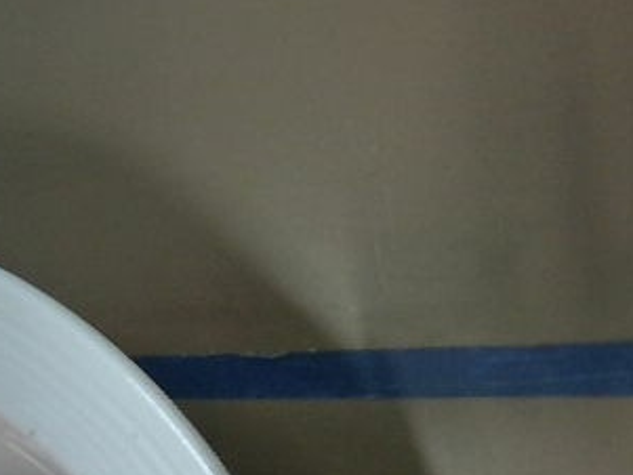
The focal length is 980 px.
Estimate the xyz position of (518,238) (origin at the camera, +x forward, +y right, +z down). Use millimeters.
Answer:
(184, 37, 0)

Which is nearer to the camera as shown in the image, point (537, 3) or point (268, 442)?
point (537, 3)

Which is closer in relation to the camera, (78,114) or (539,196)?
(539,196)

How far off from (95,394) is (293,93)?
0.07 metres

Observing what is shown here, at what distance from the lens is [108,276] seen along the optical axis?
212 mm

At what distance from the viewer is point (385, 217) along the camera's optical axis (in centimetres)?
19.1

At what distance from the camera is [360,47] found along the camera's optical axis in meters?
0.19

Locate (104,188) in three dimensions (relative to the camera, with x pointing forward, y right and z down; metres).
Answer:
(0.209, -0.046, -0.011)

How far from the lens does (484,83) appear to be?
0.18 metres

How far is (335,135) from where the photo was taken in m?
0.19

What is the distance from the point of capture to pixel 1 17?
21.3cm

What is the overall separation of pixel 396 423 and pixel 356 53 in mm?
72

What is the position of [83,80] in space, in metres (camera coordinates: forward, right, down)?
(0.208, -0.050, -0.034)

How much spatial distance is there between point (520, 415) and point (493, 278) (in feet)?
0.09

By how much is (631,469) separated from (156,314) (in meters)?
0.10

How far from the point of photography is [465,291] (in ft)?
0.61

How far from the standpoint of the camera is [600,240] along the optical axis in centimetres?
17.9

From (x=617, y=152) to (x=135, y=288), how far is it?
0.328 feet

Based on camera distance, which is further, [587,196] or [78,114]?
[78,114]

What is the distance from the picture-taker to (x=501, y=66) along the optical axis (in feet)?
0.59

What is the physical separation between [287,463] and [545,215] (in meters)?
0.07
